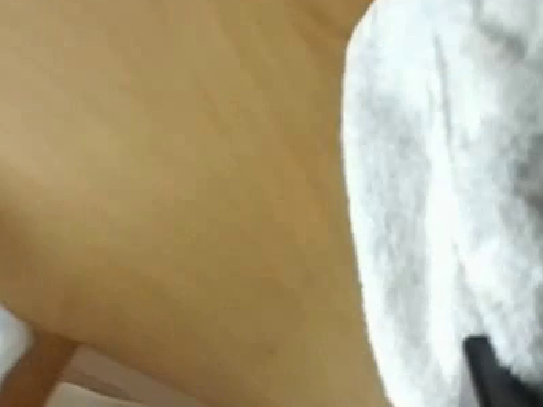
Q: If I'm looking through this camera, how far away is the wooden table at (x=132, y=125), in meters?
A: approx. 0.520m
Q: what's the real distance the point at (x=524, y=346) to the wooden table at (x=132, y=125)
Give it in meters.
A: approx. 0.395m
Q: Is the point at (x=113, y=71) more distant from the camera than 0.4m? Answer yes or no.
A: yes
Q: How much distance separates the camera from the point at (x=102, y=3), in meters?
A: approx. 0.485m
